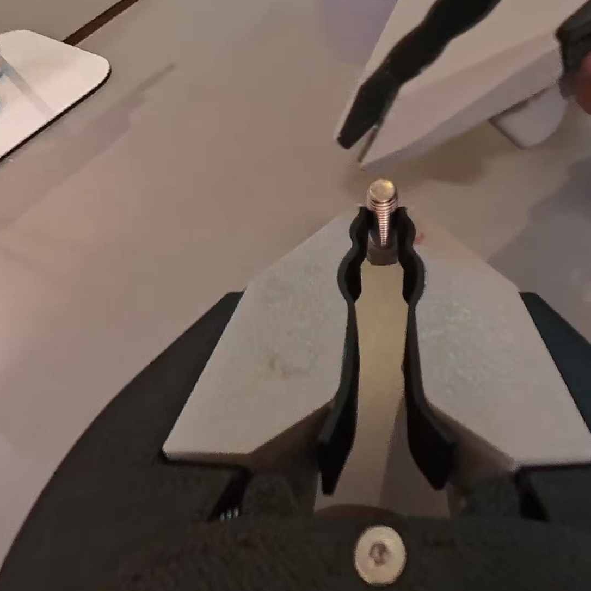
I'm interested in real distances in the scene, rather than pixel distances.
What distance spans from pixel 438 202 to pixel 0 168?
310 mm

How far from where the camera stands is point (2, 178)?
348 millimetres

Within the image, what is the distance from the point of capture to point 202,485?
0.221ft

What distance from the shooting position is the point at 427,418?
7.0 centimetres

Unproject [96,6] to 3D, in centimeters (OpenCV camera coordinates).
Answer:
(-18.6, -29.0, 45.6)

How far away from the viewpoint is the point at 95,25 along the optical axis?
1.436ft

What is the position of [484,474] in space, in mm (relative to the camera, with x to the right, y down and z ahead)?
(29, 26, 64)

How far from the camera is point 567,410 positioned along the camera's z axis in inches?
2.55

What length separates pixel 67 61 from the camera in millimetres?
404

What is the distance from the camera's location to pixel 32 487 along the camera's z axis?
0.744 ft

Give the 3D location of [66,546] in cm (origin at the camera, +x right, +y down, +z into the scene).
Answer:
(-2.6, 3.0, 6.5)

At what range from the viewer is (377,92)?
13.2 centimetres

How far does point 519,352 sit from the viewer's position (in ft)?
0.247
